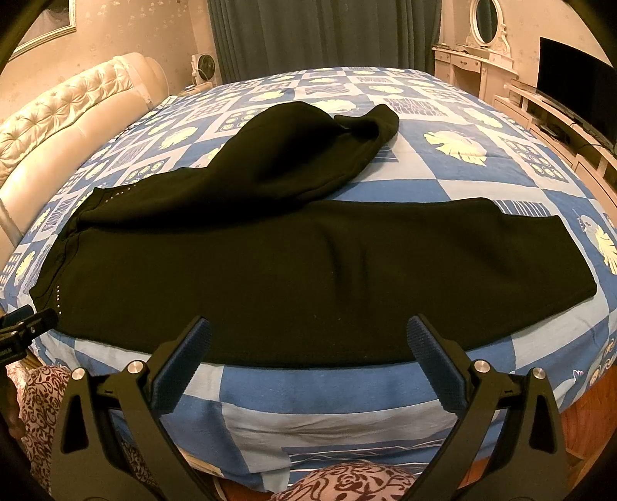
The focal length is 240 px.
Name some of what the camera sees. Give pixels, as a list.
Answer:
- TV (571,85)

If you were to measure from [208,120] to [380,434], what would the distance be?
81.2 cm

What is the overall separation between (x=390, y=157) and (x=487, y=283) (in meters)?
0.233

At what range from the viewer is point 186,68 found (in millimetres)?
1728

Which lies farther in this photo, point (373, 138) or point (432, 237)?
point (373, 138)

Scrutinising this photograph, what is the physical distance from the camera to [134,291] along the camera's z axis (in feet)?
0.660

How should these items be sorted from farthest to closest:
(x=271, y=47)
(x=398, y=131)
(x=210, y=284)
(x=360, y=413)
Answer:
(x=271, y=47) > (x=398, y=131) > (x=210, y=284) > (x=360, y=413)

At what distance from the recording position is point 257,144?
24.6cm

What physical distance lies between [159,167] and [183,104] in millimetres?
975

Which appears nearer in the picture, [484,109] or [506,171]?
[506,171]

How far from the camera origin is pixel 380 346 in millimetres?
149

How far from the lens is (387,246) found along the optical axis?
20.2cm

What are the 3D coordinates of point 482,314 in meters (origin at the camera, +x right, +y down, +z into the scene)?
(0.137, 0.051, 0.147)

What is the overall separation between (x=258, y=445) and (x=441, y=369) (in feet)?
0.455

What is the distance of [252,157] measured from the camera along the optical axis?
24.1 centimetres

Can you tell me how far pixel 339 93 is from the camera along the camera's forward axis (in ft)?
2.046

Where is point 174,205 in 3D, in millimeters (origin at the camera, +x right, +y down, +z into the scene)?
(-162, -53, 250)

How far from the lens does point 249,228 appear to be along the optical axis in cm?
23.9
